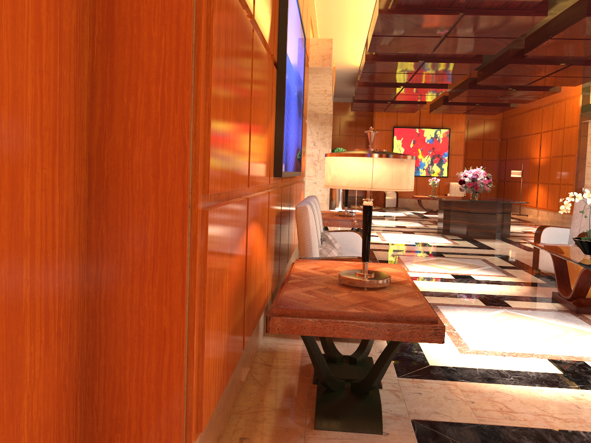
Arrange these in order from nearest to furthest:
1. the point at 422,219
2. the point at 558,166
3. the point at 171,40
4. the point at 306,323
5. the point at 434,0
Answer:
the point at 171,40, the point at 306,323, the point at 434,0, the point at 422,219, the point at 558,166

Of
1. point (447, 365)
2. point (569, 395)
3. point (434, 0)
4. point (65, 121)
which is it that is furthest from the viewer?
point (434, 0)

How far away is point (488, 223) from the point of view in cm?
978

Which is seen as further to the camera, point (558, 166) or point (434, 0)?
point (558, 166)

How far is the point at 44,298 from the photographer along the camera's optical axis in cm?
140

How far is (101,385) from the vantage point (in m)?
1.65

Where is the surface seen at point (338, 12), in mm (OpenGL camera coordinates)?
(808, 3546, -9608)

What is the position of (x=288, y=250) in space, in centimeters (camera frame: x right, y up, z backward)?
(-7, -47, -490)

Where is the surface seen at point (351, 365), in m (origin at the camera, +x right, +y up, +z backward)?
(0.31, -0.92, -2.86)

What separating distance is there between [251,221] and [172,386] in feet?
3.50

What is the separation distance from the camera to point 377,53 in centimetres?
960

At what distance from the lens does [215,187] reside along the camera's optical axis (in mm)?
1754

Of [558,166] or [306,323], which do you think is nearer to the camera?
[306,323]

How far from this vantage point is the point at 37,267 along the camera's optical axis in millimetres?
1357

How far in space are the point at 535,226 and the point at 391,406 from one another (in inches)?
460

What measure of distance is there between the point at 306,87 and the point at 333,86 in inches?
294

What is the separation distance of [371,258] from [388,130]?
11876 mm

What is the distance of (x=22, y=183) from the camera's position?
1279 mm

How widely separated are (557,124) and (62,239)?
16.1 metres

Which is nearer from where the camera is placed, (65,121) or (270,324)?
(65,121)

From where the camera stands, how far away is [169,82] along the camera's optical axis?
5.18ft

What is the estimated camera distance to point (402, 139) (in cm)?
1821

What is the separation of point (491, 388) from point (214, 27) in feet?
7.98
